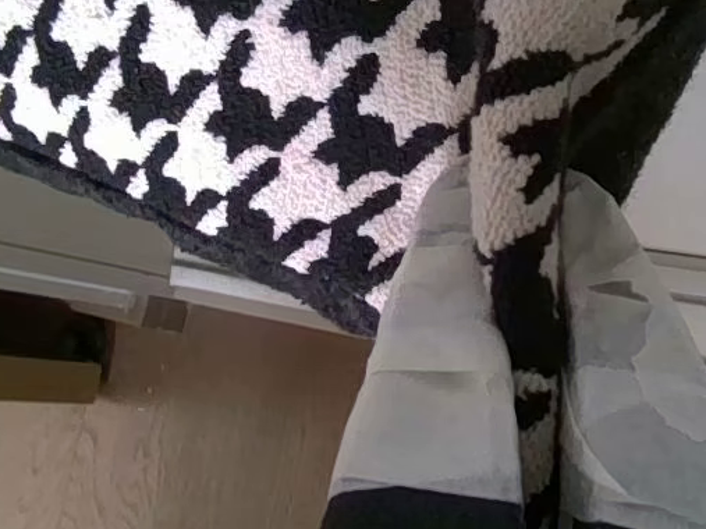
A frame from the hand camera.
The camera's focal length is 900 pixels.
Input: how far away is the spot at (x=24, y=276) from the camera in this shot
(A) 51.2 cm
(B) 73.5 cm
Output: B
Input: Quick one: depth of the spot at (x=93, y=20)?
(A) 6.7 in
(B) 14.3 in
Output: A
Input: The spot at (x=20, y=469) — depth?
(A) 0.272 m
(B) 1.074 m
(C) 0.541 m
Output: B
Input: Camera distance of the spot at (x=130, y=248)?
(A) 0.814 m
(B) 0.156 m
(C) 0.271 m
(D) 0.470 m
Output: A
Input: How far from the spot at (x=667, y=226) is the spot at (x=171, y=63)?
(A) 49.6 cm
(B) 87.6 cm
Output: A
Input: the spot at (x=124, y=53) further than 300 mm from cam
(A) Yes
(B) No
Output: B
